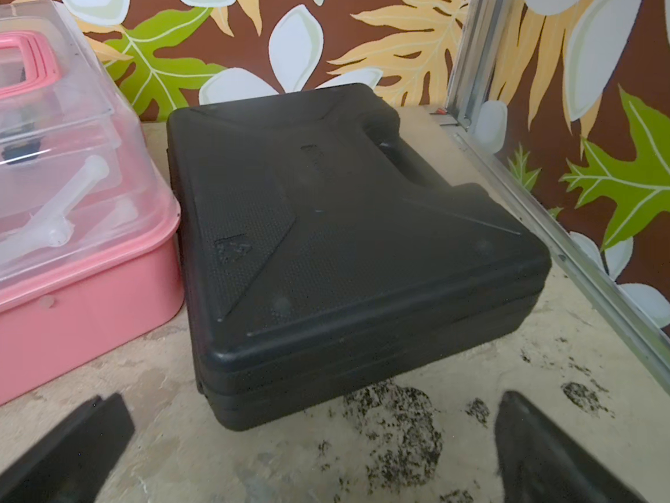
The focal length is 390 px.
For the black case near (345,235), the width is 185 millimetres.
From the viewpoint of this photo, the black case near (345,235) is 213 millimetres away.
